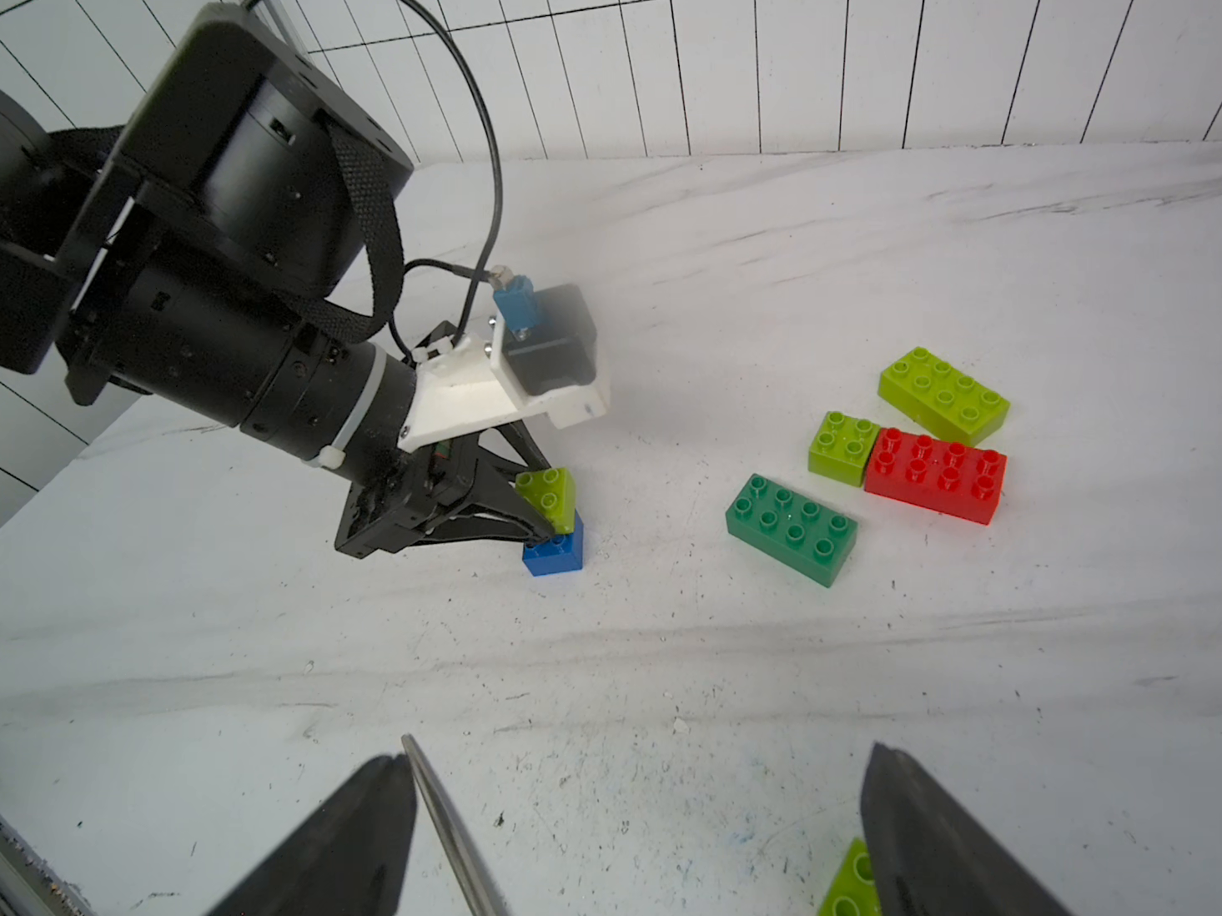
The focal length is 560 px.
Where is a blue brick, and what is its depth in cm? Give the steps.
Pixel: (558, 556)
Opposite edges: (532, 572), (585, 535)
Apparent size = √((585 − 532)² + (572 − 535)²) = 65 px
Real size ≈ 3.8 cm
Distance from the camera = focal length × real size / apparent size = 560 × 3.8 / 65 = 32.7 cm
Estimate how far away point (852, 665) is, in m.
0.275
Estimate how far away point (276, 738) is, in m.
0.320
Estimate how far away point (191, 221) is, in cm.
18.2
